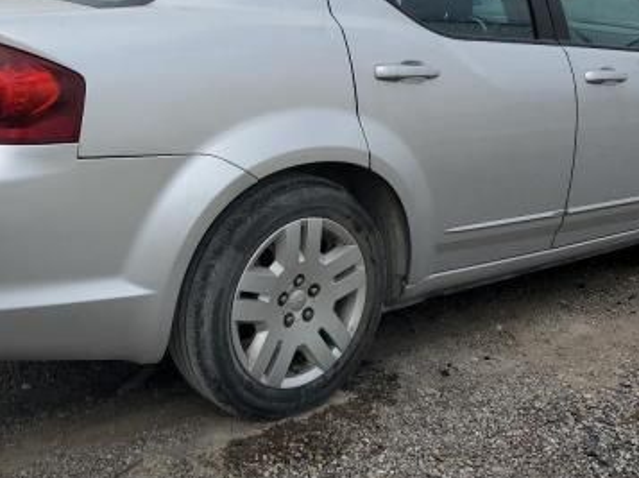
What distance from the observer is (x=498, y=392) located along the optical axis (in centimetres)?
305

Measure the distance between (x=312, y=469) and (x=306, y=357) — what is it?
1.17ft

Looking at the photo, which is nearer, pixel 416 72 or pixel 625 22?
pixel 416 72

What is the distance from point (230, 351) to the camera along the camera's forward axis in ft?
8.39

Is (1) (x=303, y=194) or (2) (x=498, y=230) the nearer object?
(1) (x=303, y=194)

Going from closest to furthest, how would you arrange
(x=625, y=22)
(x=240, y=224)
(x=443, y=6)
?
(x=240, y=224) < (x=443, y=6) < (x=625, y=22)

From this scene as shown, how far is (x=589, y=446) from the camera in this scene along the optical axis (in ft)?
8.96

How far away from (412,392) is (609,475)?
66 cm

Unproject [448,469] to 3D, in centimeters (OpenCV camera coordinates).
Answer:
(34, 61, 258)

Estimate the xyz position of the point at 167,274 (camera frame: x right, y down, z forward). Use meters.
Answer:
(-0.38, 0.09, 2.37)

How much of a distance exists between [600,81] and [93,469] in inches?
85.2

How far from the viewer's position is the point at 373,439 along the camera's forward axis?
2.71m

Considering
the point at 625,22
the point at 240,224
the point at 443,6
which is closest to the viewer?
the point at 240,224

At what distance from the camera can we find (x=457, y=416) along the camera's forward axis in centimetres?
288

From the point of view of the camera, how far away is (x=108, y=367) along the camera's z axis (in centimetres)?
309

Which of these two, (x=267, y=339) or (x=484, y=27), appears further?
(x=484, y=27)

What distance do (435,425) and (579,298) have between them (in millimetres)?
1403

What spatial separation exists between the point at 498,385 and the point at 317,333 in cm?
70

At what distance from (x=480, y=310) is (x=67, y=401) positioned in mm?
1678

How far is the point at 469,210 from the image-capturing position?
3.06m

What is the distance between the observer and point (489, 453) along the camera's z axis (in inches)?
105

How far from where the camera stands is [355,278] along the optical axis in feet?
9.23

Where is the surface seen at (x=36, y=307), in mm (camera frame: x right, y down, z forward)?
(-667, 161, 2225)
